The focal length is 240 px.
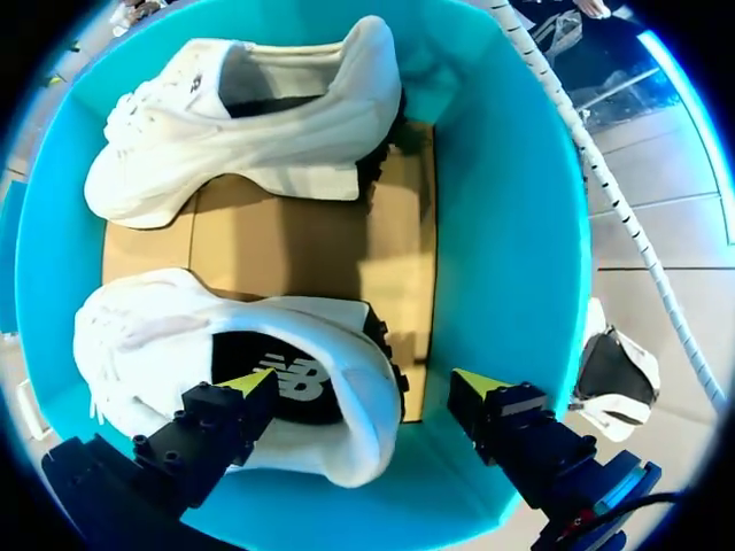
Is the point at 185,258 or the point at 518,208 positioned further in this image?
the point at 185,258

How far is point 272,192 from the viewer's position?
0.558 feet

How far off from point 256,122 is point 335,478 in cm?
16.0

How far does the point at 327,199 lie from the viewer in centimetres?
17.5

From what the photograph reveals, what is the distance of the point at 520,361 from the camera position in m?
0.092

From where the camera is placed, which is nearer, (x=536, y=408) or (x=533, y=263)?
(x=536, y=408)

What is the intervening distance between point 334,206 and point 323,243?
1.25 inches

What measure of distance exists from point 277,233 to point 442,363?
6.35 inches

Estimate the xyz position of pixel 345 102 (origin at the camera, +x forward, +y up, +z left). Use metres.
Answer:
(0.088, 0.081, 0.009)

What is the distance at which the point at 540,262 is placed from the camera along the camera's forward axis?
0.085 metres

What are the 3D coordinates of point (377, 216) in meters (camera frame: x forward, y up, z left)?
(0.189, 0.051, -0.009)

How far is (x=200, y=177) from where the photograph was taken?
142 millimetres

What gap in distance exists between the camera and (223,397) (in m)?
0.065

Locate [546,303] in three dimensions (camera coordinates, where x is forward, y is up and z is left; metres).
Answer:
(0.081, -0.009, -0.075)

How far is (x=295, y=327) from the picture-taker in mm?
98

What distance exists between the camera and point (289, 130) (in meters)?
0.097

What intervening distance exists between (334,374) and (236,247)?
0.142 meters

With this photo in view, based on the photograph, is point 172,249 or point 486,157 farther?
point 172,249

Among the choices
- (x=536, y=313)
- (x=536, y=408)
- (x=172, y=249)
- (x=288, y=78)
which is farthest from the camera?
(x=172, y=249)

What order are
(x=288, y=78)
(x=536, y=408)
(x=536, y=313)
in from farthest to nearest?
(x=288, y=78)
(x=536, y=313)
(x=536, y=408)

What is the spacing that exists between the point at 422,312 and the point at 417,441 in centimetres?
11.0

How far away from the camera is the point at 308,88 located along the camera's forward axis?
0.419 feet

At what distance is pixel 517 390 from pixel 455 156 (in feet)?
0.540
